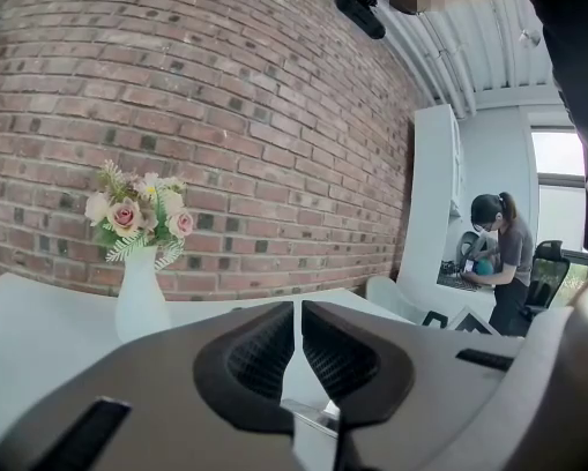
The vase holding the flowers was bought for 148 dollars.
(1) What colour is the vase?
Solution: White
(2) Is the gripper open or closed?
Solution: Nearly closed
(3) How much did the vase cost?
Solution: 148 dollars
(4) Which sits in front relative to the camera, the surface at column 418, row 222 or the surface at column 367, row 155?
Solution: surface at column 367, row 155
(5) distance the surface at column 399, row 209 and the brick wall @ column 217, row 96
[meters] Leave out the unit.
Solution: 1.200
(6) What's the z-distance of the surface at column 178, row 83 from the camera? [meters] Leave out the unit.
Solution: 0.329
(7) For this image, determine the depth of the brick wall @ column 217, row 96. [meters] Leave out the unit.
Solution: 0.397
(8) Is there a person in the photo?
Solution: Yes, a person is standing on the right.
